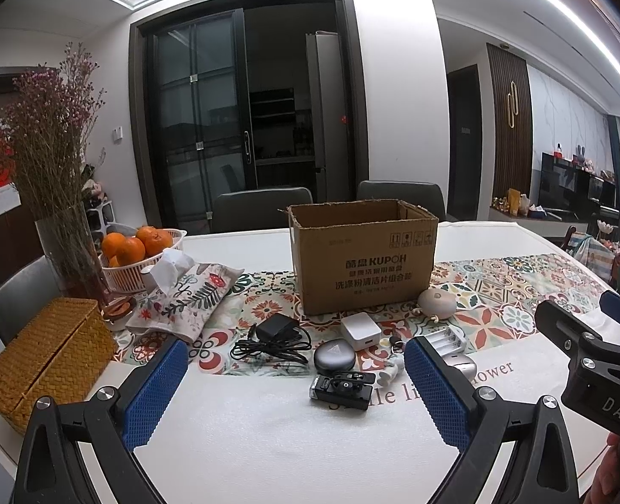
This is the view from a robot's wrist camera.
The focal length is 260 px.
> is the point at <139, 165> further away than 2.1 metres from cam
no
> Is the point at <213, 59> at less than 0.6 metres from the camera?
no
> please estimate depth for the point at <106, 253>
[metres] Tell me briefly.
0.53 metres or so.
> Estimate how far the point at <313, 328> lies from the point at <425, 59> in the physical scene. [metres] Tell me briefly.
roughly 1.79 metres
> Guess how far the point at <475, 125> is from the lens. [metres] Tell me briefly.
That's 2.48 metres.
